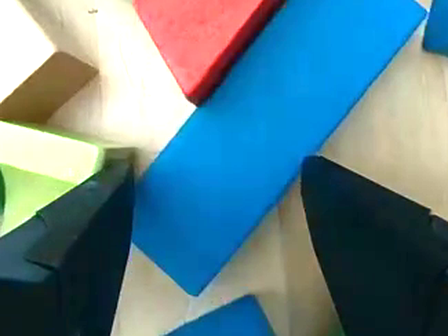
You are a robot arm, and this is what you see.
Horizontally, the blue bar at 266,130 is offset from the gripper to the right.
